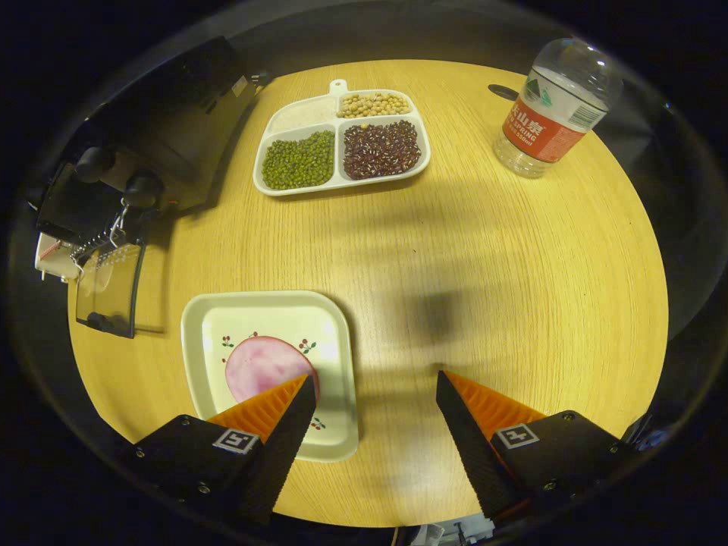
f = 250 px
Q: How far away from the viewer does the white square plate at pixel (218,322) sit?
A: ~18.0 centimetres
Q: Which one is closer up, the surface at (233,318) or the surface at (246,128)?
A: the surface at (233,318)
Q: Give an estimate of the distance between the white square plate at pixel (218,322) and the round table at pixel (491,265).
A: ~22.7 centimetres
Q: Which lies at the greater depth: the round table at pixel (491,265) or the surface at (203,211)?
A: the surface at (203,211)
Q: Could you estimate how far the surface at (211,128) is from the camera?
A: ~16.8 centimetres
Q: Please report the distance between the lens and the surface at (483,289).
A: ~15.7 centimetres
